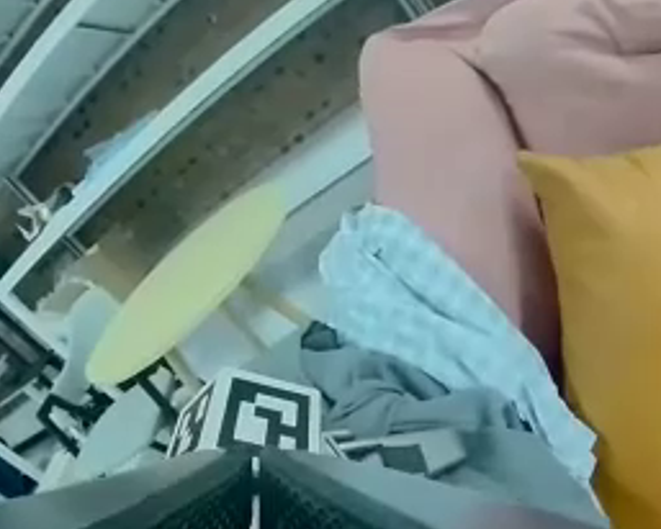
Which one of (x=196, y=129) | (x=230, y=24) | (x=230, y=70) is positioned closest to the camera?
(x=230, y=70)

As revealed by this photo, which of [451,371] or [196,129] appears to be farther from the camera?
[196,129]

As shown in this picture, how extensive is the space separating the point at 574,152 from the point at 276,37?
0.881 m

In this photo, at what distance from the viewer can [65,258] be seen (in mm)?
1631

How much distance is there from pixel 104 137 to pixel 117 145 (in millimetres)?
675

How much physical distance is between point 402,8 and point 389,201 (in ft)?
4.947

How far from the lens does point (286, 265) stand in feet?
6.367

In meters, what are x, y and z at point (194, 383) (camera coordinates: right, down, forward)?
(-0.306, 0.277, 0.830)

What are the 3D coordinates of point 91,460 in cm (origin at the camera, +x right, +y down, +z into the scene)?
(-71.8, 61.9, 97.9)

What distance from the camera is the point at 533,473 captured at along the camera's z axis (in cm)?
25.3

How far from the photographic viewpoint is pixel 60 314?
4.226 ft

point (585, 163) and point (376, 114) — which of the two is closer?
point (585, 163)

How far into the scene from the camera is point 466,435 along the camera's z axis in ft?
0.926

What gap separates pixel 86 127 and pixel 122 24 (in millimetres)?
576

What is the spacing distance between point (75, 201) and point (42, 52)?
18.93 inches

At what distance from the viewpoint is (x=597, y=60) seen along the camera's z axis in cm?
28.6

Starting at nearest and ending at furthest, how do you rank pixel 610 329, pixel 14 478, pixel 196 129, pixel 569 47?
pixel 610 329 → pixel 569 47 → pixel 196 129 → pixel 14 478

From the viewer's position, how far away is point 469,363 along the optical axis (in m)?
0.300

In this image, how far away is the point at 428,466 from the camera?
0.247 metres

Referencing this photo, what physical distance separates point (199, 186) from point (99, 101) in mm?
630

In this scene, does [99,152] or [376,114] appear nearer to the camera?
[376,114]

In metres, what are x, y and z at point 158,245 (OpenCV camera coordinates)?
(-0.901, -0.104, 1.909)

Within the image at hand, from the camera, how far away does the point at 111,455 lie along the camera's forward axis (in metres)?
0.941
